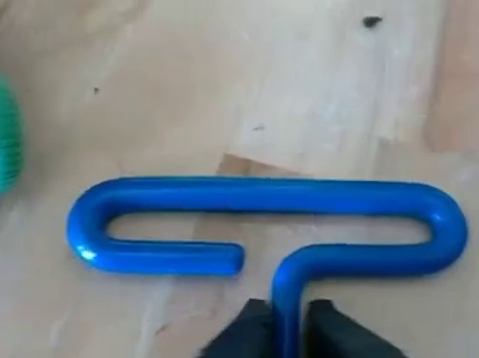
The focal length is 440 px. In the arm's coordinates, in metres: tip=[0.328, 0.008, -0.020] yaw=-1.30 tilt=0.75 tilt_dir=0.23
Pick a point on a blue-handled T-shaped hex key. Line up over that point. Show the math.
Blue-handled T-shaped hex key: at (269, 196)
Spot straight below the gripper: (292, 320)
Offset right in the picture ~ -0.005 m
Offset up in the picture ~ 0.025 m
Picture right, in the arm's axes = (cos(yaw), sin(yaw)) = (cos(-1.30), sin(-1.30)) = (0.267, -0.964)
Picture up, in the arm's axes = (-sin(yaw), cos(yaw)) = (0.964, 0.267)
Move = offset right * picture right + offset up * picture up = -0.005 * (0.267, -0.964) + 0.025 * (0.964, 0.267) = (0.023, 0.011) m
Goal = tip + move = (0.328, 0.008) + (0.023, 0.011) = (0.351, 0.019) m
Distance to move = sqrt(0.023**2 + 0.011**2) = 0.025 m
Lined up before moving (within 0.02 m)? 0.025 >= 0.02, so no
